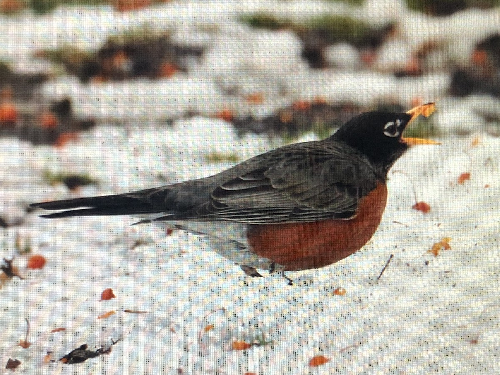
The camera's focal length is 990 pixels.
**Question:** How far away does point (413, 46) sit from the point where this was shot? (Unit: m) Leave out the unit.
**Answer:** 0.876

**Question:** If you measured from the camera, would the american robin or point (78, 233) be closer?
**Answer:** american robin

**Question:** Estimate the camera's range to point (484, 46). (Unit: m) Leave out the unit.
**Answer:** 0.750

